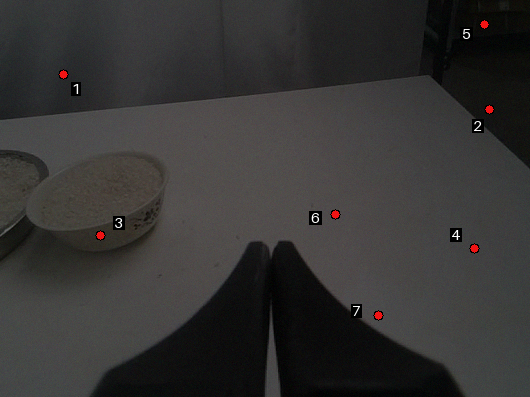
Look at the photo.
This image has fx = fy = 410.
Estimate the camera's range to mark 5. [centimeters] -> ~257.7 centimetres
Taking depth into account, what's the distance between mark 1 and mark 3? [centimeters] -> ~61.5 centimetres
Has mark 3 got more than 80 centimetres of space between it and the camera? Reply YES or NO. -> NO
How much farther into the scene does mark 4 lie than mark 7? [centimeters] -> ~4.7 centimetres
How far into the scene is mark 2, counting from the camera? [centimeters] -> ~194.8 centimetres
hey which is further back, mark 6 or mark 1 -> Mark 1
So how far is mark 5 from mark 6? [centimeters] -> ~273.5 centimetres
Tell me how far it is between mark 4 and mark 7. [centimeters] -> ~11.3 centimetres
